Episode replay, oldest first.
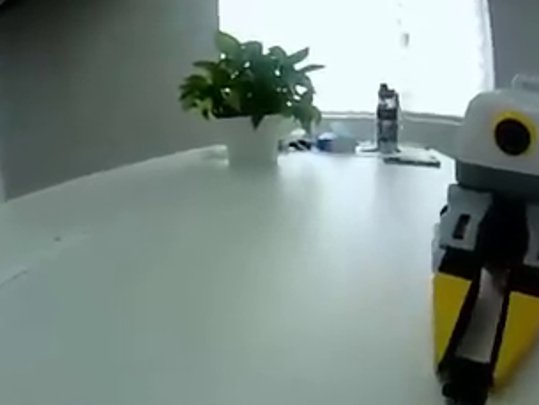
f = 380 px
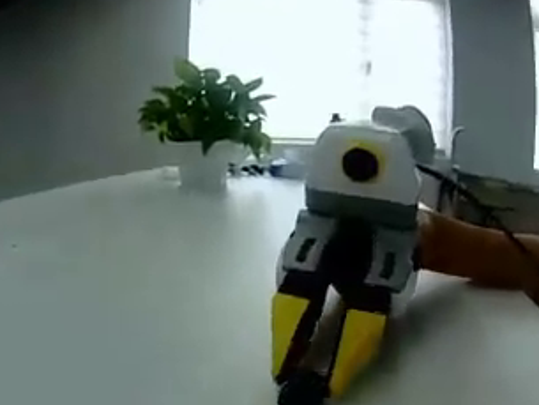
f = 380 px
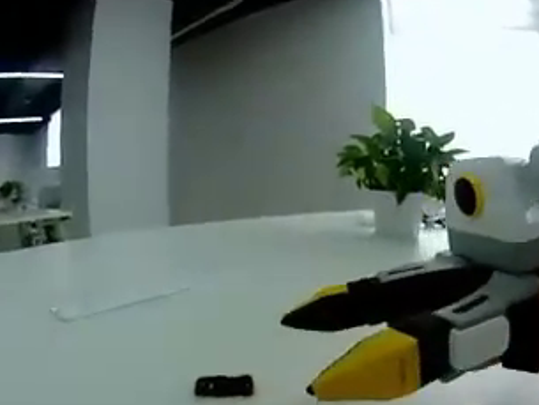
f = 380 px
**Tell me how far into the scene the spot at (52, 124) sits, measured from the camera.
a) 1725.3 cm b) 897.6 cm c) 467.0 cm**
c)

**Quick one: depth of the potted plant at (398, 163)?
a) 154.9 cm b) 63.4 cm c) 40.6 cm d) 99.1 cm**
d)

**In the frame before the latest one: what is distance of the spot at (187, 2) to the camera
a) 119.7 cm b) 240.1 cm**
b)

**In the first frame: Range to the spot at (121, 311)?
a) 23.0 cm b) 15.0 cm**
a)

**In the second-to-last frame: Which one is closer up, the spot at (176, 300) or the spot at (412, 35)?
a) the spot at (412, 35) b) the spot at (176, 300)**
b)

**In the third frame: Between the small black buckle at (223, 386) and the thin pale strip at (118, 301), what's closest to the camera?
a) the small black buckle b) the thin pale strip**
a)

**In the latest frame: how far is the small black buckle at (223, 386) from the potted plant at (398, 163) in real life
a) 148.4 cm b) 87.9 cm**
b)

